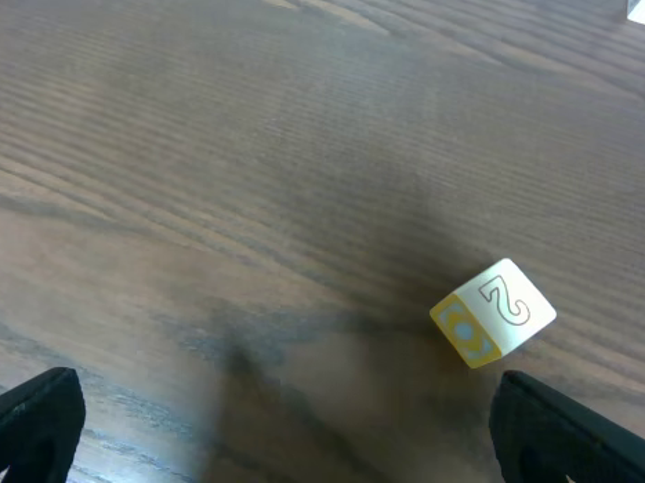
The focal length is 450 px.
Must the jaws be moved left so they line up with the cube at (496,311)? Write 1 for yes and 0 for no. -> 0
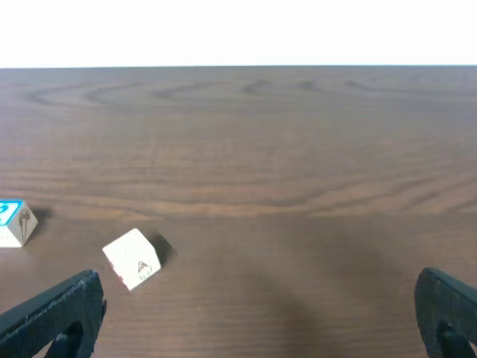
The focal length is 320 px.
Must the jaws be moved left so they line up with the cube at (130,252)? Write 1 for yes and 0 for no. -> 1
